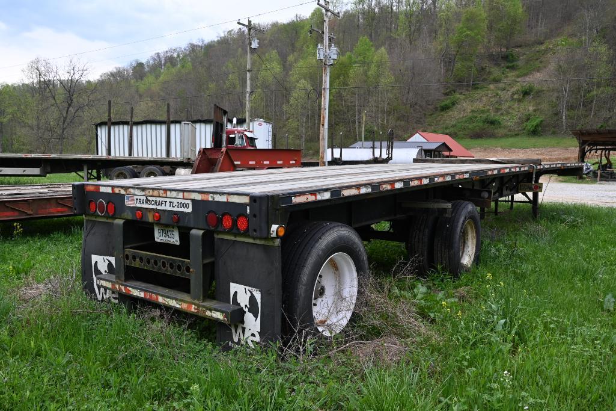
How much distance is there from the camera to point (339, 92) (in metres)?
75.1

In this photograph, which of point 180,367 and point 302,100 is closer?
point 180,367

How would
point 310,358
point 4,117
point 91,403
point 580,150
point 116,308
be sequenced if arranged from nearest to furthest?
point 91,403, point 310,358, point 116,308, point 580,150, point 4,117

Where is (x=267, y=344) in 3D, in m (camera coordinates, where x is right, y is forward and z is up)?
(-0.26, 3.07, -0.89)

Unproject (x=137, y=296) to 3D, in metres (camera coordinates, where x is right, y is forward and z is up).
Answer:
(-1.27, 3.58, -0.68)

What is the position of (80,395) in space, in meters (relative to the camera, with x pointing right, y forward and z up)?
(-1.25, 2.64, -1.05)

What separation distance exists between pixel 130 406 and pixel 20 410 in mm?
556

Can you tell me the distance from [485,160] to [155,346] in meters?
8.69

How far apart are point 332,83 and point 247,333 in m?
78.7

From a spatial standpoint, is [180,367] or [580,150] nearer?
[180,367]

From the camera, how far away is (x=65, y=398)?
262cm

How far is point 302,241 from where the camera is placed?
3.33 m

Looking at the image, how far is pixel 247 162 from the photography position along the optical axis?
1435 cm

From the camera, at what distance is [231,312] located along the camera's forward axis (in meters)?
3.06

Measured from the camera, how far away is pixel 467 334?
11.7 feet

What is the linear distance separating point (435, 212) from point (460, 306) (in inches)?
49.0

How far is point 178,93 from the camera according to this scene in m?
73.9

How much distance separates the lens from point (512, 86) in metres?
77.4

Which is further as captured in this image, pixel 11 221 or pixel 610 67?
pixel 610 67

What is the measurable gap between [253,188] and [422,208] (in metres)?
2.41

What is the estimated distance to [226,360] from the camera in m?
2.96

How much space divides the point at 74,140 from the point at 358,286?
6086 cm

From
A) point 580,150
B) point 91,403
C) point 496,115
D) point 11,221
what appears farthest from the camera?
point 496,115
